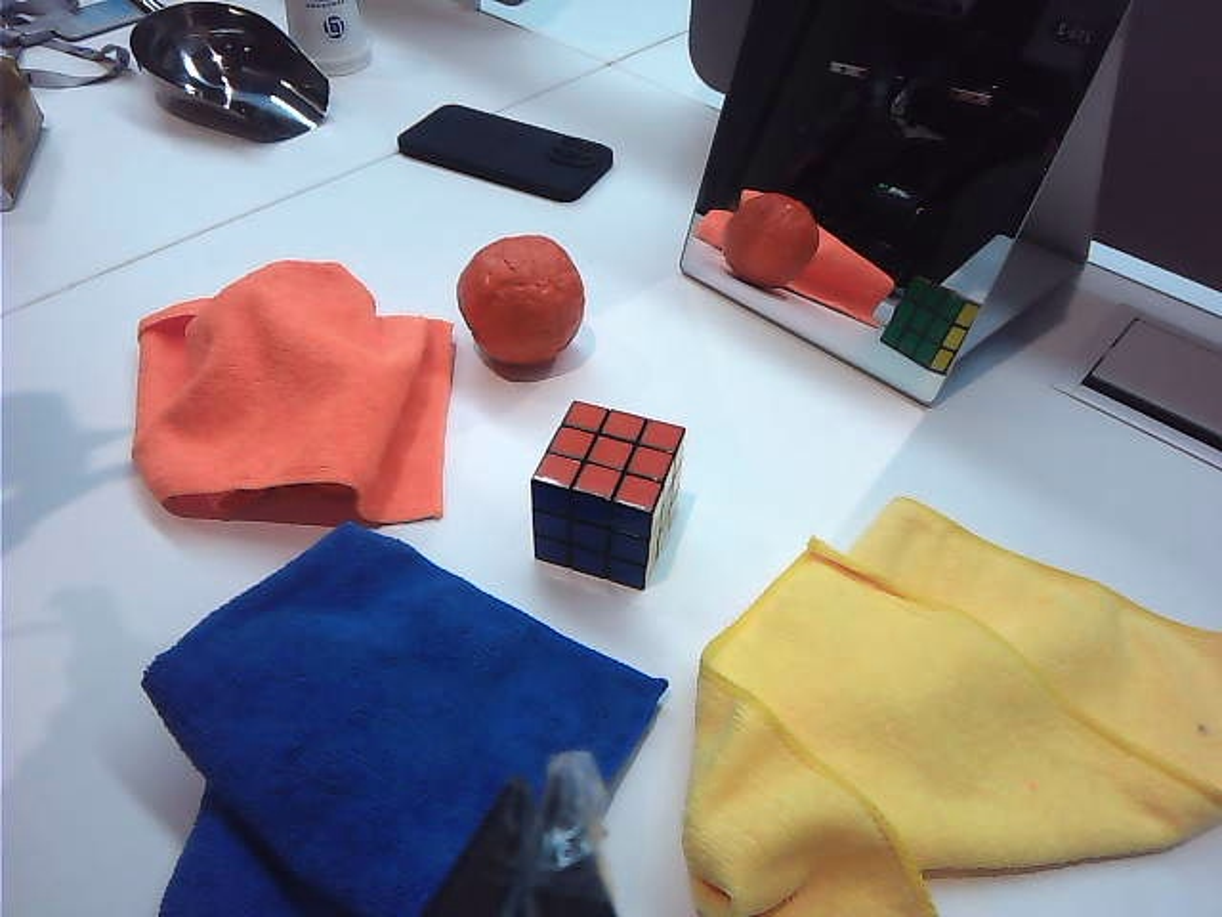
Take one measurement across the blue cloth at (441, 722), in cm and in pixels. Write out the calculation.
Actual size ≈ 18.4 cm
Endpoints: (165, 722), (650, 722)
Size in the image = 650 - 165 = 485 px
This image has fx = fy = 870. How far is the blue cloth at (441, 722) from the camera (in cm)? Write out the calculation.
Depth = focal length · actual size / size in the image = 870 · 18.4 / 485 = 33.0 cm
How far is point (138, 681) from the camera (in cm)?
37.1
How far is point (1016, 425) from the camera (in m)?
0.504
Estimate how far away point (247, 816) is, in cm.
30.8
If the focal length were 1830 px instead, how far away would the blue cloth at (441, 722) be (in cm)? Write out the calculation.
Depth = focal length · actual size / size in the image = 1830 · 18.4 / 485 = 69.4 cm
